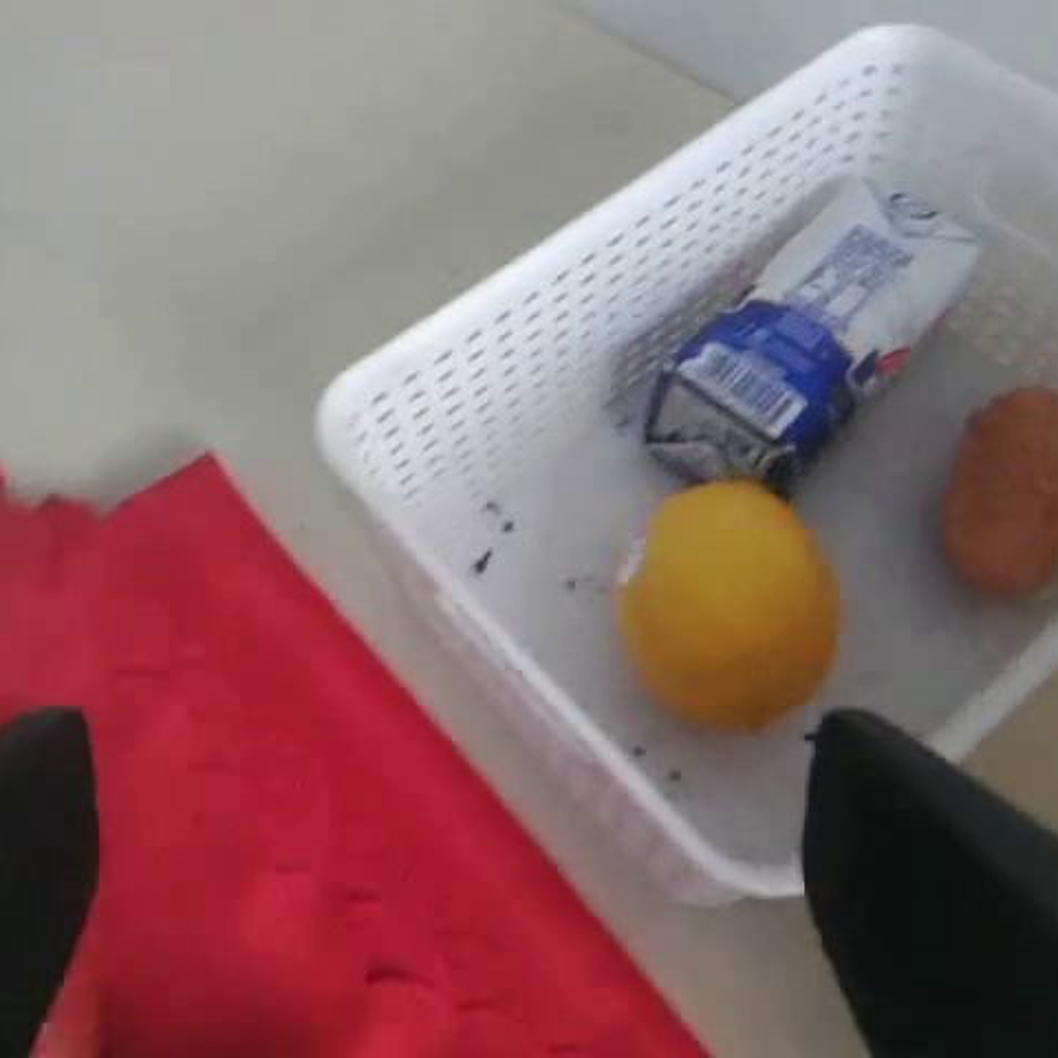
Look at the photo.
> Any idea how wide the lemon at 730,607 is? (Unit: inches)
2 in
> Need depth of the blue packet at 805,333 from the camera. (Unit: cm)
29 cm
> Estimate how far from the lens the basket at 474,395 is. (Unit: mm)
286 mm
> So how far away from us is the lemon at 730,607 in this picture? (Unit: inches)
10 in
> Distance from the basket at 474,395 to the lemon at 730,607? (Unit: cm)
8 cm
